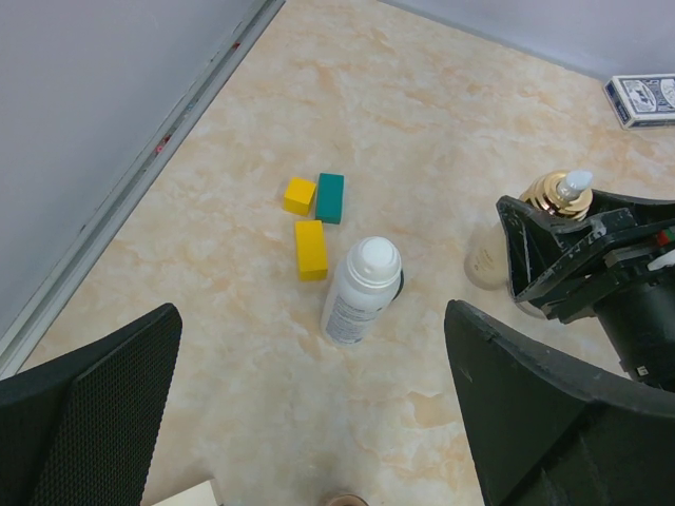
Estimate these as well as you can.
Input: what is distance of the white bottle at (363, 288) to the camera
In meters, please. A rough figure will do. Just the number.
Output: 0.28
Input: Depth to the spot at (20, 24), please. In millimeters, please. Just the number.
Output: 309
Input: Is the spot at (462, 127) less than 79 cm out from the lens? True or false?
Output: true
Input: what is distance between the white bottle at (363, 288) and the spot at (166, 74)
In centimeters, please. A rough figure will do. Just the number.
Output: 38
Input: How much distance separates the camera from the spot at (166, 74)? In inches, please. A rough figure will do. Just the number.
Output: 20
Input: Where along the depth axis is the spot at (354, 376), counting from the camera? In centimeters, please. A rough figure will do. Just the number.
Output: 39
